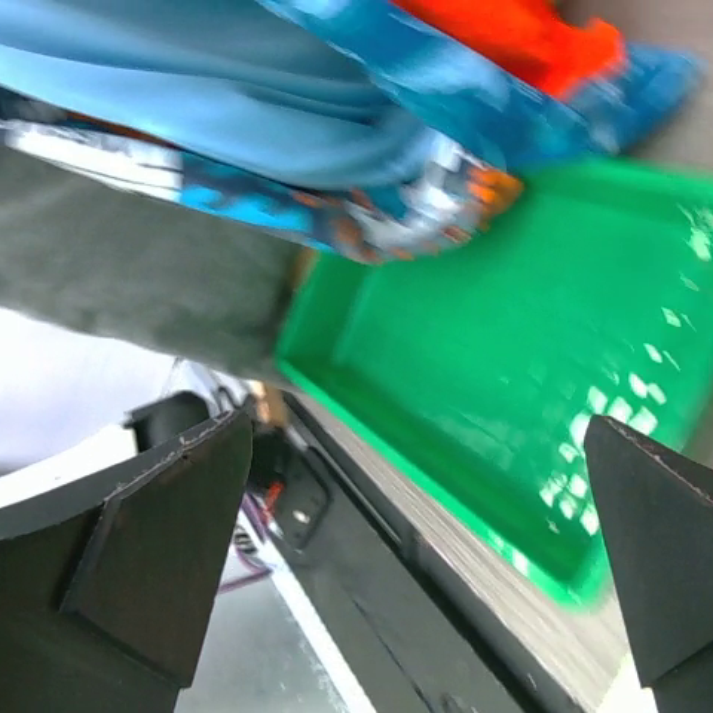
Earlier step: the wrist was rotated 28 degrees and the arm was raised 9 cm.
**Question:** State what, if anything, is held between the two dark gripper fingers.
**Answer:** Nothing is held between the gripper's fingers, which are wide apart.

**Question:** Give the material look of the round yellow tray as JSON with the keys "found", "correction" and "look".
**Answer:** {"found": false, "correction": "the tray is green and has straight sides, not yellow and round", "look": "shiny, like plastic"}

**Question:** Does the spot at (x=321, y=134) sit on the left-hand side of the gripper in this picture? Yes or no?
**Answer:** Yes

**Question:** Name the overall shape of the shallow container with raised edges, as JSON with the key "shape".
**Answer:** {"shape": "rectangular"}

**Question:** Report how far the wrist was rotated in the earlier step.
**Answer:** 28 degrees

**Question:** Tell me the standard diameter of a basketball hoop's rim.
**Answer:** A standard basketball rim is 18 inches, or about 46 cm, across on the inside.

